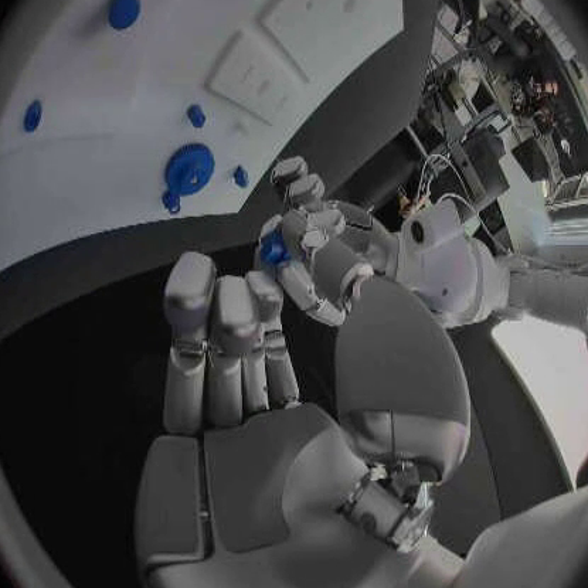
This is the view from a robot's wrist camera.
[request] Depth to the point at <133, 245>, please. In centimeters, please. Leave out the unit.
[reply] 21.7
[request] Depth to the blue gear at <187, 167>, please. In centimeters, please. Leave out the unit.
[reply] 17.1
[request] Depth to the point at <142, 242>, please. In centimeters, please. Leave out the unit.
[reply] 22.9
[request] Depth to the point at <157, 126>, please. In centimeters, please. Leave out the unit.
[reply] 12.0
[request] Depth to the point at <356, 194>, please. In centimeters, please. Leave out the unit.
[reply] 122.4
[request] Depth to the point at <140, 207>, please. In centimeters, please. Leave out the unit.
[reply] 17.5
